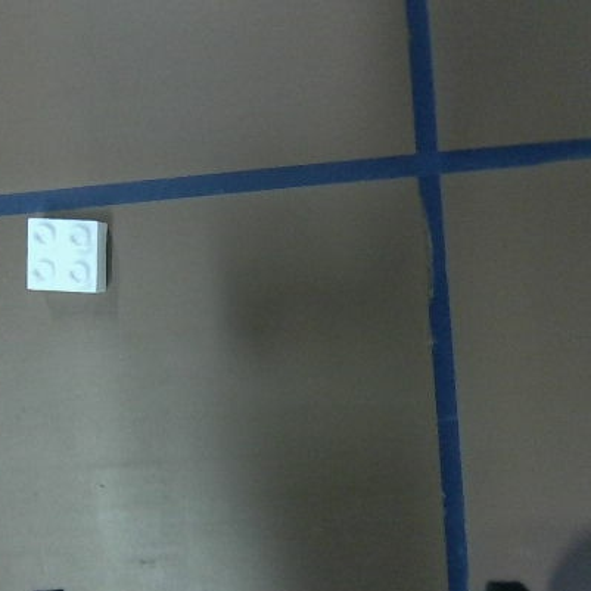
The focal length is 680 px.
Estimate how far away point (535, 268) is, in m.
0.316
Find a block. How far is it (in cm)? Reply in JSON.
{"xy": [64, 246], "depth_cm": 30.6}
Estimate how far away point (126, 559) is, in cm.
33.9
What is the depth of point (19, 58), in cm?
31.9
